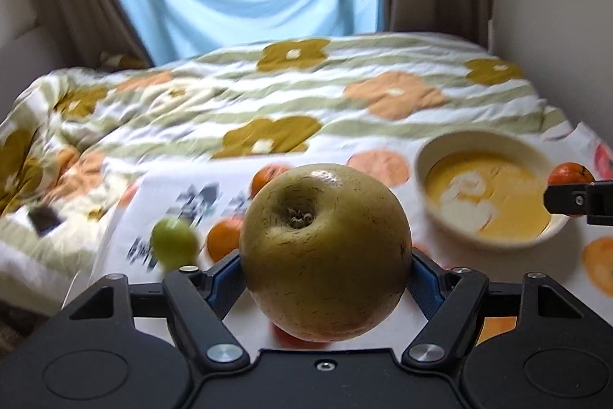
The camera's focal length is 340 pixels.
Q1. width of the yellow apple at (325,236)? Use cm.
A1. 6.1 cm

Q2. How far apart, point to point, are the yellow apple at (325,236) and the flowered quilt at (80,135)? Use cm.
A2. 115.1 cm

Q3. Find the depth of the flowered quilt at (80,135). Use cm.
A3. 91.2 cm

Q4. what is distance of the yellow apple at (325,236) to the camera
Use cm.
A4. 10.5 cm

